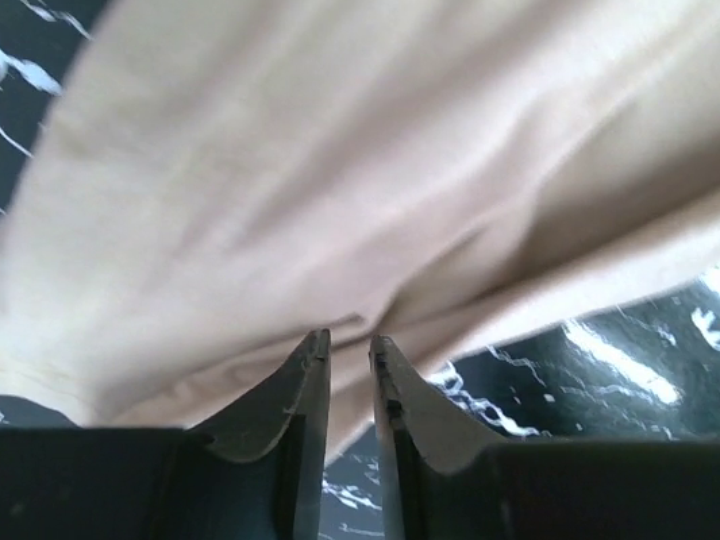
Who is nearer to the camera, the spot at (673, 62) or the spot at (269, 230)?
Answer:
the spot at (673, 62)
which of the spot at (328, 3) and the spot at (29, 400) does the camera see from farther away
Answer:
the spot at (29, 400)
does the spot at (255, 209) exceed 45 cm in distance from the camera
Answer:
no
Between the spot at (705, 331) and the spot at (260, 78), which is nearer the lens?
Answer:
the spot at (260, 78)
